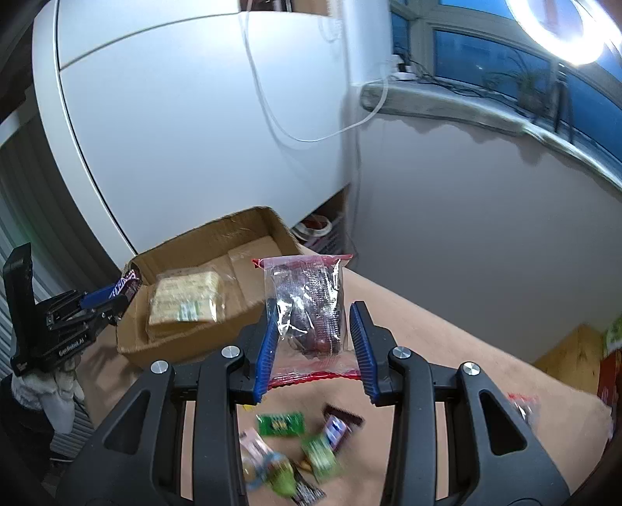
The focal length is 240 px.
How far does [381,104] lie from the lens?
0.48 meters

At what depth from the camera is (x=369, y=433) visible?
0.18m

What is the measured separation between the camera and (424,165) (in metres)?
0.56

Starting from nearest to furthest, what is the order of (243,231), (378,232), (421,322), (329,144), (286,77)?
(421,322), (243,231), (286,77), (329,144), (378,232)

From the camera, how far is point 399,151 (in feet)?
1.92

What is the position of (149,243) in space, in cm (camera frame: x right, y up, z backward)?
(-27.4, 0.4, -33.5)

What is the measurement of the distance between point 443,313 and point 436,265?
23.5cm

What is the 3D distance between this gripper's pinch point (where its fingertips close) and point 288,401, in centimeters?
15.2

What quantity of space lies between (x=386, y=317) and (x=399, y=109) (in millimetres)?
503

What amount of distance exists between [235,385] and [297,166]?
1.764 ft

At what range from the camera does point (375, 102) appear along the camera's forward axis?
52.3cm

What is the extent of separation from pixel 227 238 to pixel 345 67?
0.53m

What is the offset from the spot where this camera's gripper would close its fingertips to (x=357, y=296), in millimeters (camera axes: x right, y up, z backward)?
(56, -28, -170)

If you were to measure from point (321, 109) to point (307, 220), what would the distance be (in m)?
0.39

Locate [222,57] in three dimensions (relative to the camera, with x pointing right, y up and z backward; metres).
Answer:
(-0.150, 0.313, -0.284)

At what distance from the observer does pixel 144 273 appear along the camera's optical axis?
32.1 centimetres

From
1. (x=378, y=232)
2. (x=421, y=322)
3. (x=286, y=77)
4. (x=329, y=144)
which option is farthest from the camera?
(x=378, y=232)

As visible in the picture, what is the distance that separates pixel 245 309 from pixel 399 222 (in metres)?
0.62

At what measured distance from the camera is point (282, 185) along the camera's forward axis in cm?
53.4

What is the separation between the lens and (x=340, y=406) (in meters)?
0.20

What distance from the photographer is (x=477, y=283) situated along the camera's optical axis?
0.62 m

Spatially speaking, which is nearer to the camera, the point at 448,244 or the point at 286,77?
the point at 286,77

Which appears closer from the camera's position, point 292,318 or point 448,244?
point 292,318

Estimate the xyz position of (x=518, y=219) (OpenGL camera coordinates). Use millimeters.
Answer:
(515, 67, -433)

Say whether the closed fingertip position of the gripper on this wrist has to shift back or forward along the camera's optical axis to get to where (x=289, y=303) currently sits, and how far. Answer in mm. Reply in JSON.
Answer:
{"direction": "back", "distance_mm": 25}

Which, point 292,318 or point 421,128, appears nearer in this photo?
point 292,318

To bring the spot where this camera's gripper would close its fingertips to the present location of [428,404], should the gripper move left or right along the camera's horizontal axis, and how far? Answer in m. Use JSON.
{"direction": "right", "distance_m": 0.030}
